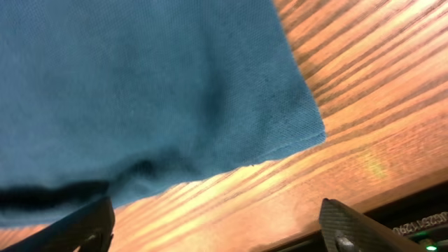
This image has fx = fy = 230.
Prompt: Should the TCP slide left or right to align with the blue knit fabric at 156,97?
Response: left

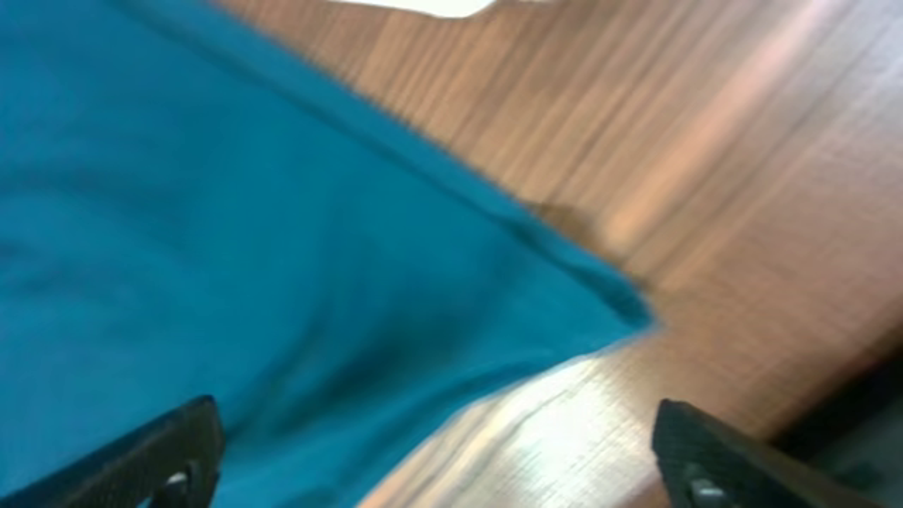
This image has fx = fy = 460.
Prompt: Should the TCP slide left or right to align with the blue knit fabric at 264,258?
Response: left

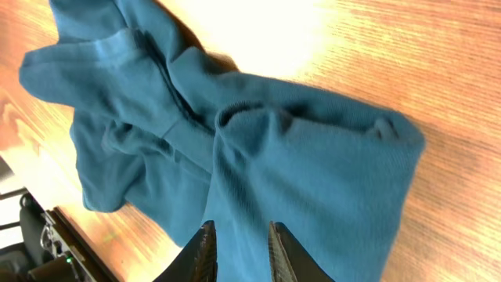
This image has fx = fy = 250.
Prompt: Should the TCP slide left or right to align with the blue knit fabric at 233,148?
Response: left

